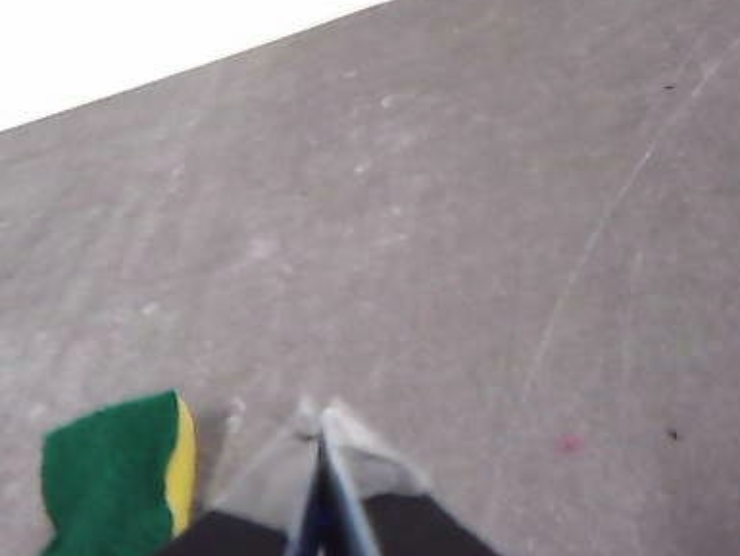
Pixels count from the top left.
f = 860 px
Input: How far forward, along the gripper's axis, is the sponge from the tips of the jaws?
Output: About 196 mm
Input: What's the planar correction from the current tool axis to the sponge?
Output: Left by 84 mm, then down by 141 mm
